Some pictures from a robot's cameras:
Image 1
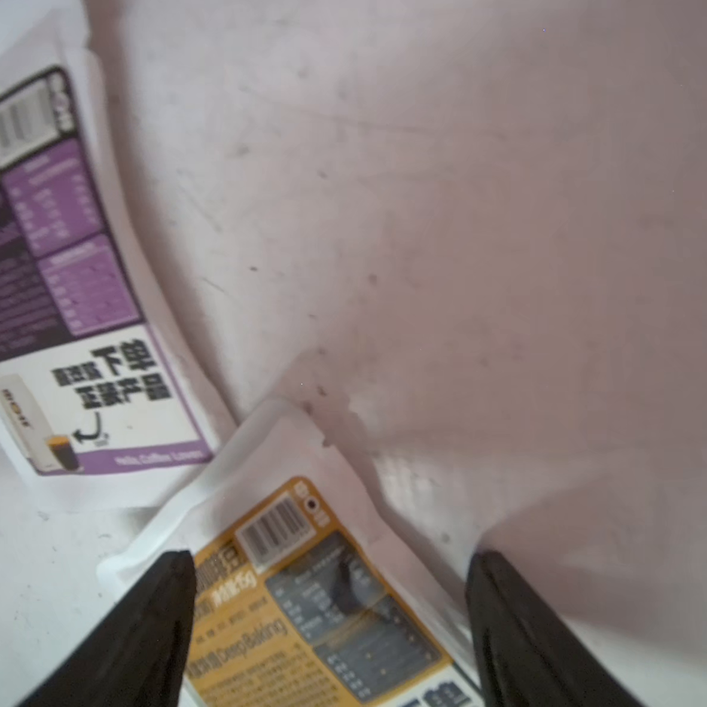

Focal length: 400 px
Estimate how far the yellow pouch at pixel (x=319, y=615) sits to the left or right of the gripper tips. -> left: 0.7 centimeters
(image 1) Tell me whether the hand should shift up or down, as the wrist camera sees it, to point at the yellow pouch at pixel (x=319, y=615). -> down
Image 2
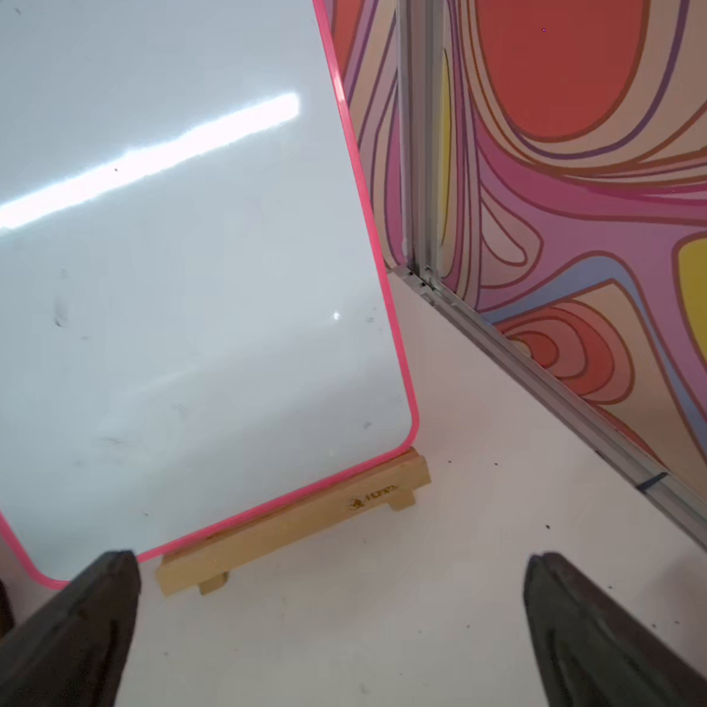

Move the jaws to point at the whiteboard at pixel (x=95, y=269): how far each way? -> left: 14.5 centimeters, up: 2.1 centimeters
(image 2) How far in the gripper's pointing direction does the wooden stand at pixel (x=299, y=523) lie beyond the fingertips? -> 14.2 centimeters
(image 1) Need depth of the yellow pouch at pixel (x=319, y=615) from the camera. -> 11.0 centimeters
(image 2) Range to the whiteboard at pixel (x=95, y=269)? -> 23.4 centimeters
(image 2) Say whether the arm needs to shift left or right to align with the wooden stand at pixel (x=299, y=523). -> left
